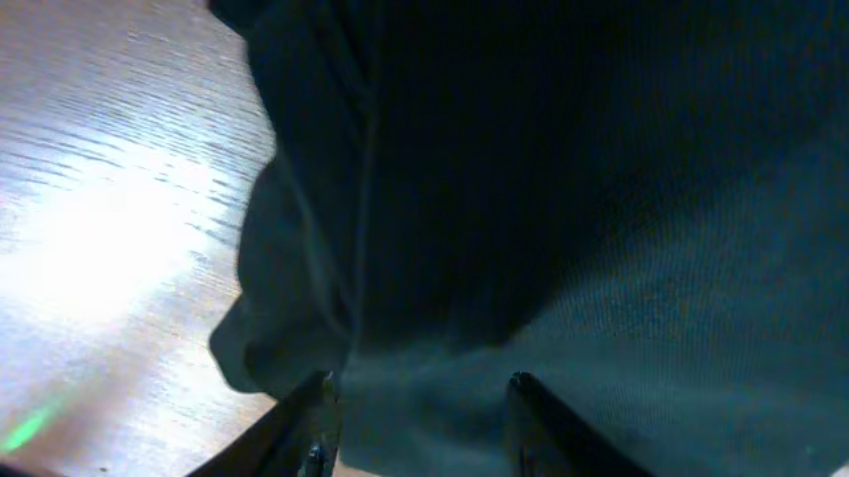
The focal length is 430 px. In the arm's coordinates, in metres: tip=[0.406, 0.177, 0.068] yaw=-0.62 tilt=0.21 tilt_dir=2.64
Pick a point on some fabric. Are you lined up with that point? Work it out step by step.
Fabric: at (549, 207)
Going straight down, the gripper lands at: (453, 279)
Offset right in the image ≈ 0.027 m
Offset up in the image ≈ 0.026 m
Image right, in the arm's axes = (cos(yaw), sin(yaw)) = (cos(-0.62), sin(-0.62)) = (0.814, -0.581)
Image up, in the arm's axes = (-sin(yaw), cos(yaw)) = (0.581, 0.814)
Move = offset right * image right + offset up * image up = 0.027 * (0.814, -0.581) + 0.026 * (0.581, 0.814) = (0.037, 0.005) m
Target = tip + move = (0.406, 0.177) + (0.037, 0.005) = (0.443, 0.182) m
Length of the move = sqrt(0.037^2 + 0.005^2) = 0.037 m
Lined up (within 0.02 m)? 0.037 >= 0.02, so no
